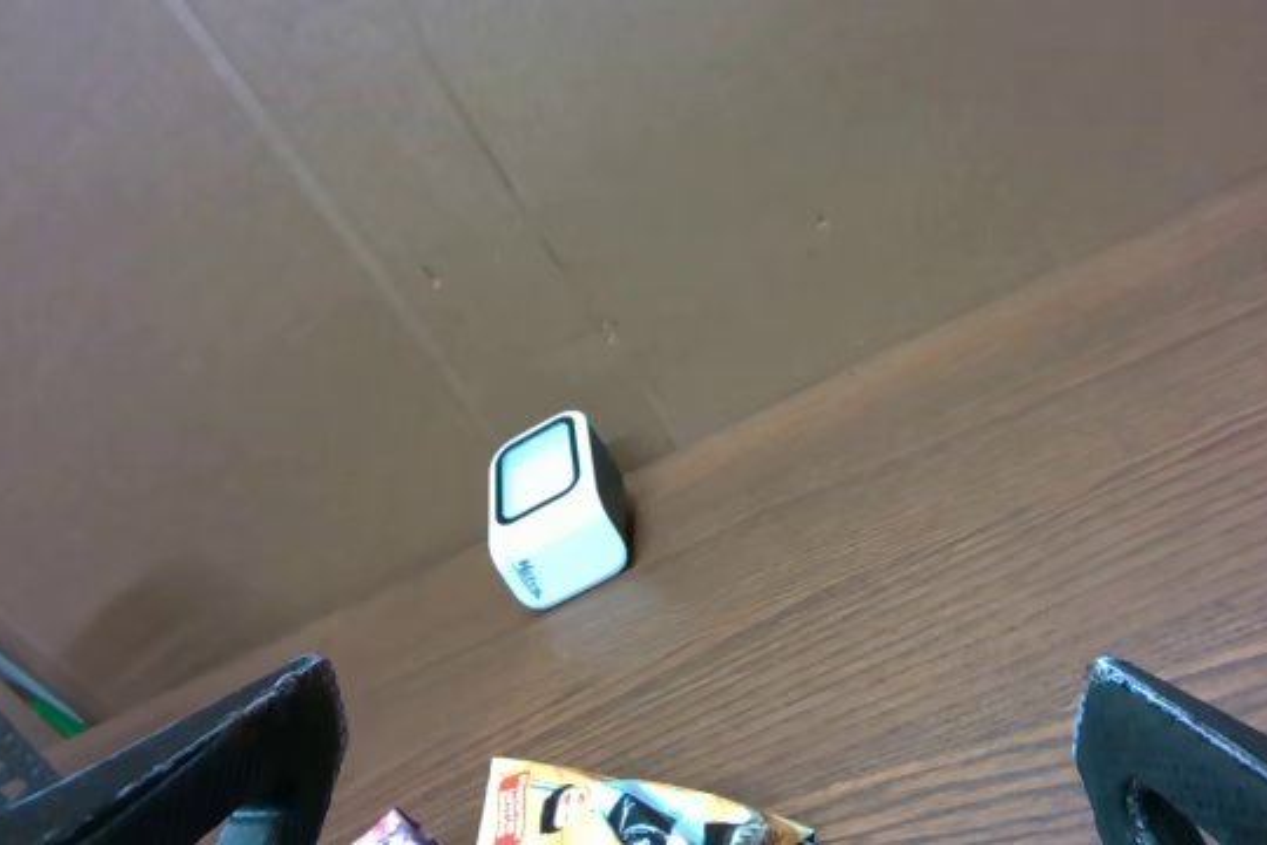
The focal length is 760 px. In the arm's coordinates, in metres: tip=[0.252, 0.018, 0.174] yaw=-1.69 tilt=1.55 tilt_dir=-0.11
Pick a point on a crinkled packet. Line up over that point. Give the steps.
Crinkled packet: at (554, 806)
Spot straight below the gripper: below the image
Offset right in the image ≈ -0.138 m
Offset up in the image ≈ 0.120 m
Image right, in the arm's axes = (cos(yaw), sin(yaw)) = (cos(-1.69), sin(-1.69)) = (-0.119, -0.993)
Image up, in the arm's axes = (-sin(yaw), cos(yaw)) = (0.993, -0.119)
Move = offset right * image right + offset up * image up = -0.138 * (-0.119, -0.993) + 0.120 * (0.993, -0.119) = (0.136, 0.123) m
New position = tip + move = (0.252, 0.018) + (0.136, 0.123) = (0.388, 0.141) m
Length of the move = sqrt(0.136^2 + 0.123^2) = 0.183 m
Lined up before moving (within 0.02 m)? 0.183 >= 0.02, so no
